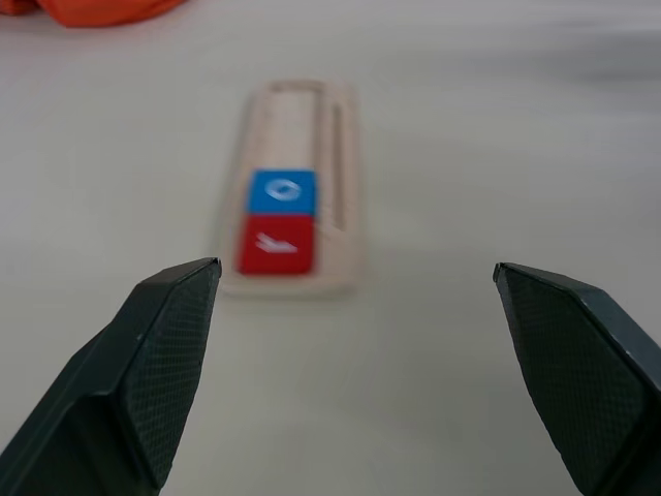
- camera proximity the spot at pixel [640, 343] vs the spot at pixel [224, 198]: The spot at pixel [640, 343]
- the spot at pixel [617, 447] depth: 6.1 centimeters
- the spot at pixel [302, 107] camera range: 26.5 centimeters
